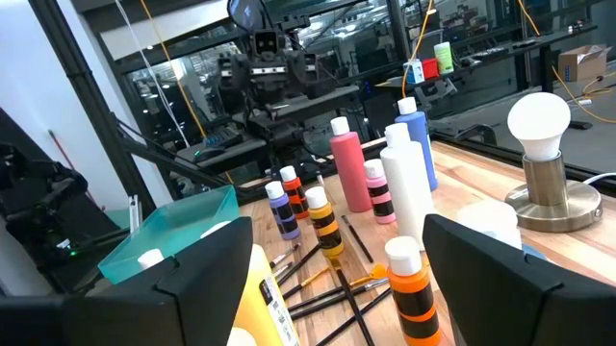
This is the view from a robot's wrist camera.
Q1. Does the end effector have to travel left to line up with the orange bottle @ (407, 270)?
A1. no

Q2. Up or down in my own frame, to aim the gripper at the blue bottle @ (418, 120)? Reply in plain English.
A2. In gripper coordinates, the vertical direction toward the blue bottle @ (418, 120) is down.

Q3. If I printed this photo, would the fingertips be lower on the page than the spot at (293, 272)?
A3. No.

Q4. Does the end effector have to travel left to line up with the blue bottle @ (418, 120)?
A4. no

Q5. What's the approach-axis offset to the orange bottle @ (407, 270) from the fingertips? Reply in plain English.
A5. Along the tool axis, the orange bottle @ (407, 270) sits beyond the tool tip by 10.9 cm.

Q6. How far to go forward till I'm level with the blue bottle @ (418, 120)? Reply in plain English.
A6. In the pointing direction, the distance still to close between the jaws and the blue bottle @ (418, 120) is 40.9 cm.

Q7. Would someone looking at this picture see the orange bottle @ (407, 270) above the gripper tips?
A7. No.

